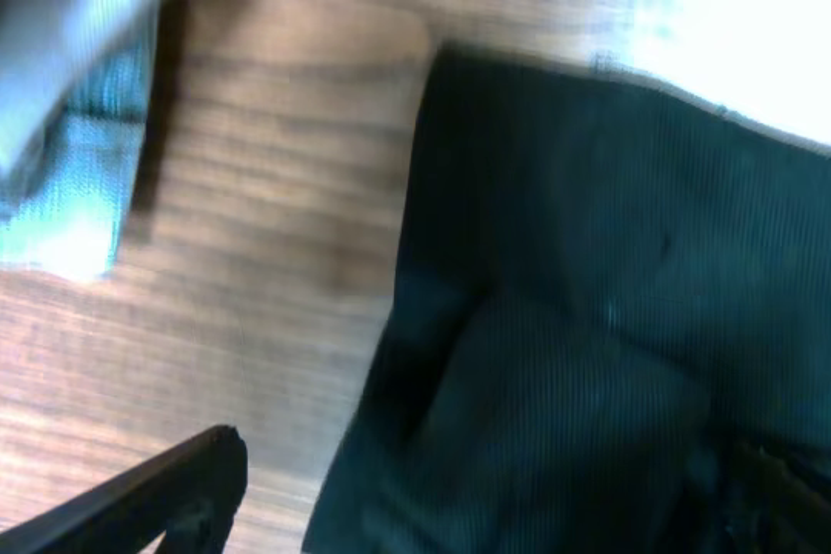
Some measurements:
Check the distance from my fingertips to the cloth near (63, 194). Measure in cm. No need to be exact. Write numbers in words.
Ten centimetres.

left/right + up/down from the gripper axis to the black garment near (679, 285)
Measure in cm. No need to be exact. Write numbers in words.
Right by four centimetres; up by two centimetres.

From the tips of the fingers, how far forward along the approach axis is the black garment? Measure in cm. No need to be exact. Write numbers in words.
Three centimetres.

